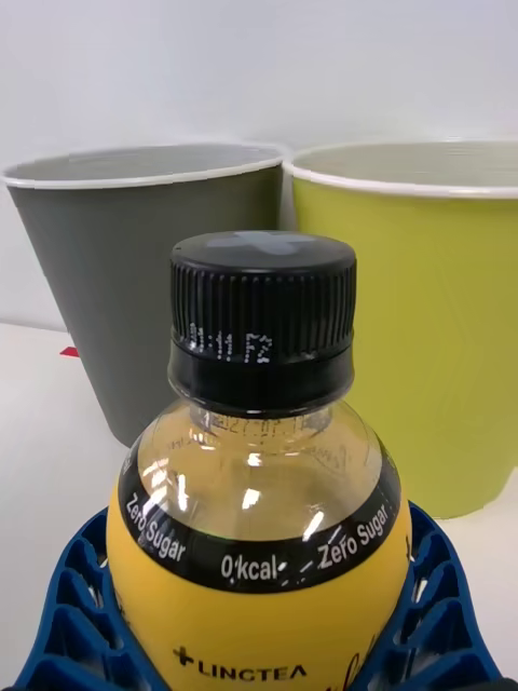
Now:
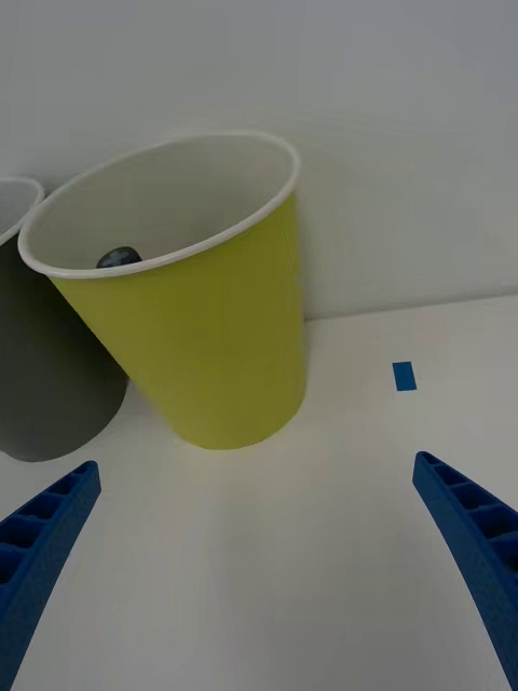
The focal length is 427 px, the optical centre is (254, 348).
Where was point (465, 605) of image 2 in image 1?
out of view
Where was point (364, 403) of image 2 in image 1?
out of view
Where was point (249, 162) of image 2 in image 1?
out of view
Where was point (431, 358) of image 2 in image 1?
out of view
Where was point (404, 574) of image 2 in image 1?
out of view
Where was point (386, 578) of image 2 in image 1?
out of view
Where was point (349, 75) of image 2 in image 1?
out of view
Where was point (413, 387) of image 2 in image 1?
out of view
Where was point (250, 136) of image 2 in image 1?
out of view
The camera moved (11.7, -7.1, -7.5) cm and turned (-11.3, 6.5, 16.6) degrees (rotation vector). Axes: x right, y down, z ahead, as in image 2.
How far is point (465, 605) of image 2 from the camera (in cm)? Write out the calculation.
Same point in image 1: out of view, so can't triangulate
Estimated depth ≈ 28.4 cm
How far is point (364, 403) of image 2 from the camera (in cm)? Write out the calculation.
Same point in image 1: out of view, so can't triangulate
Estimated depth ≈ 41.9 cm
